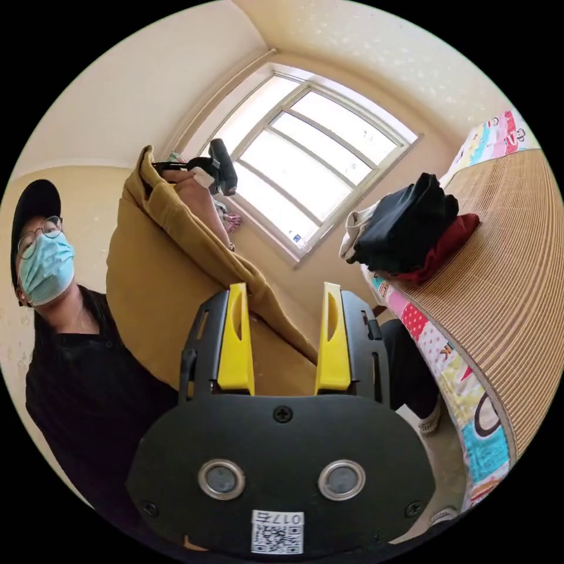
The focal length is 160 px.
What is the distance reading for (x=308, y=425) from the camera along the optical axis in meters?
0.04

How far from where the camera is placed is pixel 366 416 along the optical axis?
41 mm

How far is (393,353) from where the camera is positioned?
320 millimetres

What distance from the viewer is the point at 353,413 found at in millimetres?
42

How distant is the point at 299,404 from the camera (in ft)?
0.15

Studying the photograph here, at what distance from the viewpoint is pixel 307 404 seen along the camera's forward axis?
0.05 metres

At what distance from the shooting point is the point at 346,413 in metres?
0.04
